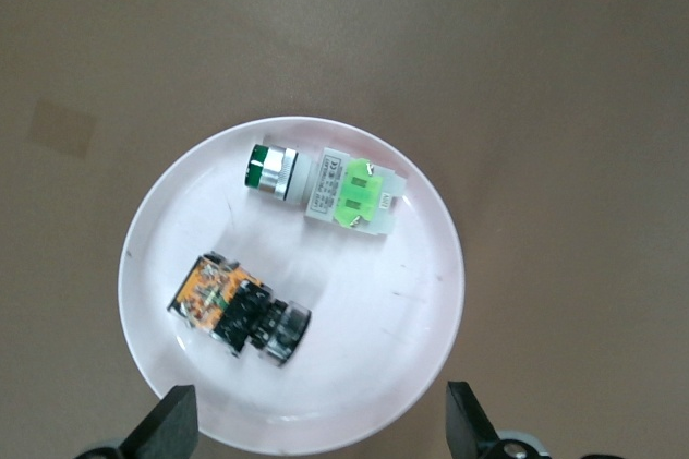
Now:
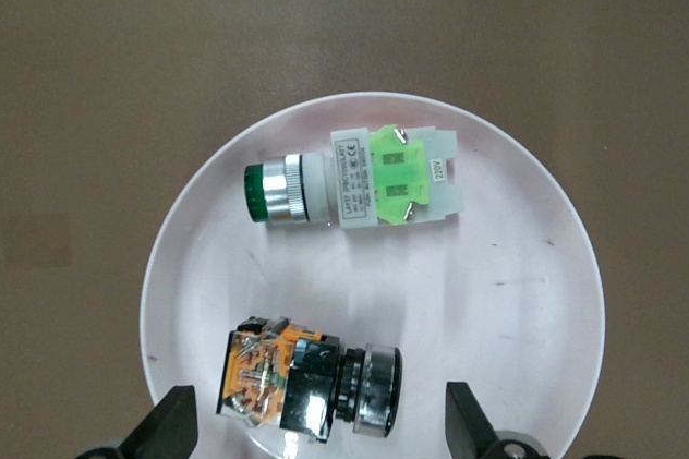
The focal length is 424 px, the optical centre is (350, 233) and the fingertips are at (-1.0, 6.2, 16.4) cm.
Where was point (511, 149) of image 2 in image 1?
[437, 207]
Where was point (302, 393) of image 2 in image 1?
[235, 316]
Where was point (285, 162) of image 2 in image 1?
[284, 153]
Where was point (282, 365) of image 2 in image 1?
[228, 293]
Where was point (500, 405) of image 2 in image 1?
[365, 377]
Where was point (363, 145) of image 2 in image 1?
[342, 165]
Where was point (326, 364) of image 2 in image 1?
[259, 303]
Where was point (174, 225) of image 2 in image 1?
[183, 165]
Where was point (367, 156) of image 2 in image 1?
[342, 173]
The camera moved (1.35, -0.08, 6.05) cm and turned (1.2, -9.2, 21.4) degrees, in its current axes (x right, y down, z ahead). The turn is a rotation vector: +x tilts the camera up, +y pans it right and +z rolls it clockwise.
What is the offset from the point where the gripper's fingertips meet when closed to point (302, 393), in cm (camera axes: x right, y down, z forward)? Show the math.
In image 1: (235, 316)
Lens distortion: small
With the camera's turn undone = (235, 316) rotated by (-1.2, 9.2, -21.4) degrees = (342, 346)
Parallax in y = 346 - 393 = -47 px
Pixels from centre = 346 - 233 = 113 px
Depth = (focal length · move down - pixels from centre · move ahead) / parallax = (424 · (-0.08) - 113 · 6.05) / (-47) = (-33.92 - 683.65) / (-47) = -717.57 / (-47) = 15.3 cm
Right of the camera = (x - centre x) · depth / focal length = (302 - 350) · 15.3 / 424 = -1.7 cm
Down from the camera = (y - centre y) · depth / focal length = (393 - 233) · 15.3 / 424 = 5.8 cm
From the fingertips = (right, down, depth) - fingertips = (-1.7, 5.8, 15.3) - (-1.0, 6.2, 16.4) = (-0.7, -0.4, -1.1) cm
Between the fingers? yes
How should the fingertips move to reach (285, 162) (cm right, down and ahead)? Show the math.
In image 1: (284, 153)
Lens distortion: small
With the camera's turn undone = (284, 153) rotated by (-1.2, 9.2, -21.4) degrees = (329, 180)
Parallax in x = 329 - 285 = 44 px
Pixels from centre = 329 - 350 = -21 px
Depth = (focal length · move right - pixels from centre · move ahead) / parallax = (424 · 1.35 - (-21) · 6.05) / 44 = (572.4 - (-127.05)) / 44 = 699.45 / 44 = 15.9 cm
Right of the camera = (x - centre x) · depth / focal length = (285 - 350) · 15.9 / 424 = -2.4 cm
Down from the camera = (y - centre y) · depth / focal length = (162 - 233) · 15.9 / 424 = -2.7 cm
From the fingertips = (right, down, depth) - fingertips = (-2.4, -2.7, 15.9) - (-1.0, 6.2, 16.4) = (-1.4, -8.9, -0.5) cm
Between the fingers? no
